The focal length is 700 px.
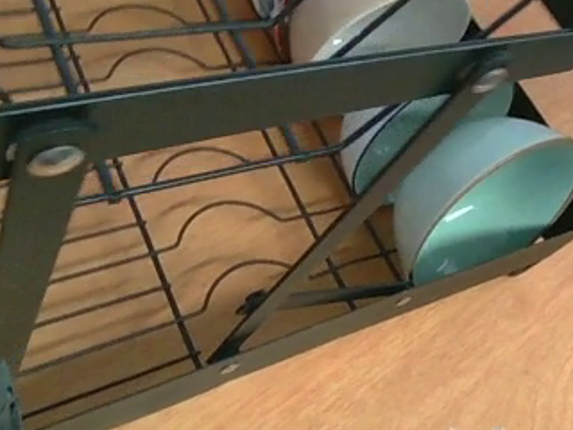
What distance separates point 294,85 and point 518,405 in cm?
34.1

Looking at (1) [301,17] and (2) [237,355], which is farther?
(1) [301,17]

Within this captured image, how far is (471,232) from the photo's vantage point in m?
0.406

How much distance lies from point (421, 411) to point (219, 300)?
12.6cm

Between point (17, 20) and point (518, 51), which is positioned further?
point (17, 20)

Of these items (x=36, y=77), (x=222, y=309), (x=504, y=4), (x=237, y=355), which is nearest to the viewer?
(x=237, y=355)

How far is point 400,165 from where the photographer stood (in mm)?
181

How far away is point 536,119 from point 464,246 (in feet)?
0.321

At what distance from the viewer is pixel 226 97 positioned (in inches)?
4.77

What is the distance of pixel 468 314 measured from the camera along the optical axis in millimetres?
429

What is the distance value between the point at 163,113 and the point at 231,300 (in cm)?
26.6

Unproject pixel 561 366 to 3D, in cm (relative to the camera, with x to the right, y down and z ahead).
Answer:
(17.3, 9.5, 43.6)

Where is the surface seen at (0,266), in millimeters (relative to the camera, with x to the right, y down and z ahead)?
(-53, 9, 135)

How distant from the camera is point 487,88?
154 millimetres

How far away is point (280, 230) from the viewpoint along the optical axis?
1.319 ft

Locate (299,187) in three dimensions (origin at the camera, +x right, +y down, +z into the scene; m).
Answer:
(0.009, -0.017, 0.414)

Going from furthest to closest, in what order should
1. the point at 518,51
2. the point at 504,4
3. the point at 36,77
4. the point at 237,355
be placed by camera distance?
1. the point at 504,4
2. the point at 36,77
3. the point at 237,355
4. the point at 518,51

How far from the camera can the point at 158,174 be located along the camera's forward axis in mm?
389

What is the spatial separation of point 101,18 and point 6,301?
303 millimetres

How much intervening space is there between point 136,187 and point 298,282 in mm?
137

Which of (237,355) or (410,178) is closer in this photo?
(237,355)

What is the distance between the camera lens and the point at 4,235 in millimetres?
125

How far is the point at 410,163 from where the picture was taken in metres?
0.182
